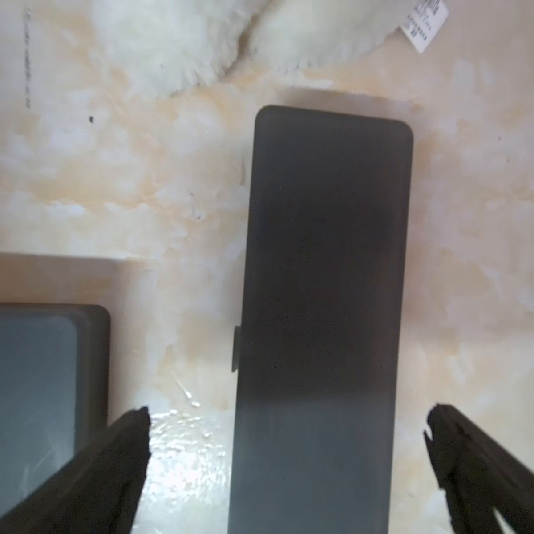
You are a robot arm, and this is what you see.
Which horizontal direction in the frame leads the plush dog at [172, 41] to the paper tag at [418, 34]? right
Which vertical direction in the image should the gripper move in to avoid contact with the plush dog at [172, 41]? down
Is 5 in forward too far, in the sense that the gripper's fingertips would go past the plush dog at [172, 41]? yep
